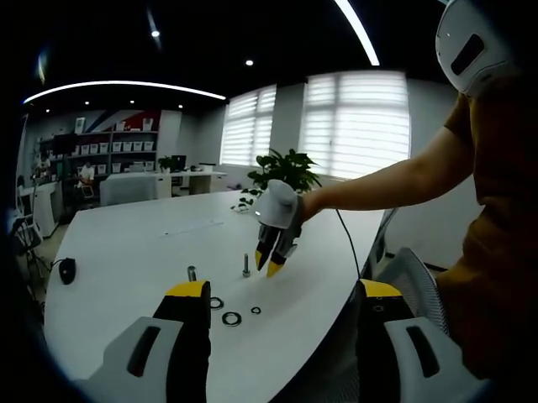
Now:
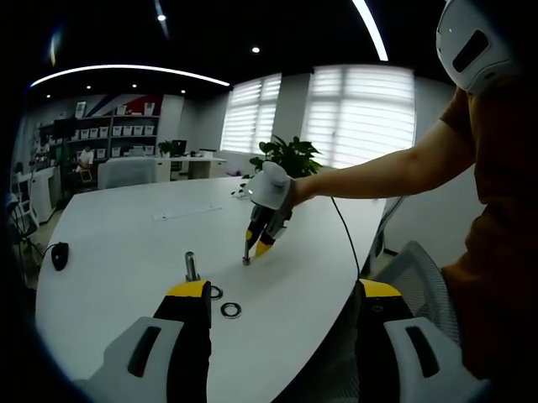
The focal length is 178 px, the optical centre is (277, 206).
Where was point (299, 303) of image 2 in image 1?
[297, 311]
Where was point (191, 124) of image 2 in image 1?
[189, 139]
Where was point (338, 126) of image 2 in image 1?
[334, 134]
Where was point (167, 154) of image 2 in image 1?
[167, 169]
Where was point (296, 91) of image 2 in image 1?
[291, 101]
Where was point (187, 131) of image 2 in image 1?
[186, 146]
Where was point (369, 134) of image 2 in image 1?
[365, 141]
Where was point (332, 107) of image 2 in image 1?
[327, 116]
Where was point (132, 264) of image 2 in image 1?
[138, 278]
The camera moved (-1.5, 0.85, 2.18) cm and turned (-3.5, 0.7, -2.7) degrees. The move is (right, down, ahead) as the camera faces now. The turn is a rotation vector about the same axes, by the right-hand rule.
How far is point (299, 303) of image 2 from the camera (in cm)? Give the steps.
Same point in image 1: (297, 311)
Lens distortion: too large to triangulate
Depth ≈ 29.9 cm
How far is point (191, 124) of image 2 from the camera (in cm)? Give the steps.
Same point in image 1: (189, 139)
Lens distortion: too large to triangulate
Depth ≈ 420.8 cm
